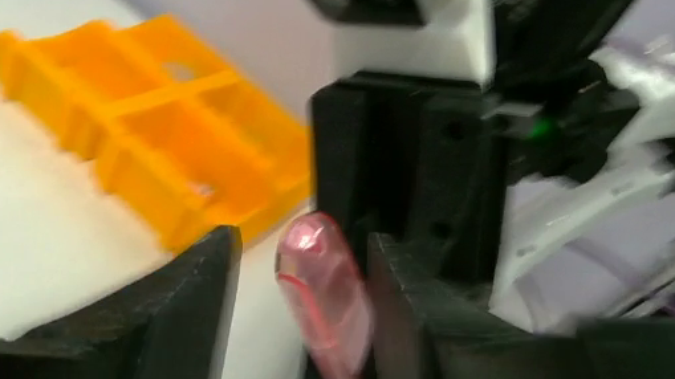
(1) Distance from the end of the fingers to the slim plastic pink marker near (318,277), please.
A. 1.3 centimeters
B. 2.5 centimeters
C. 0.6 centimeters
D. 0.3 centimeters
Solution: B
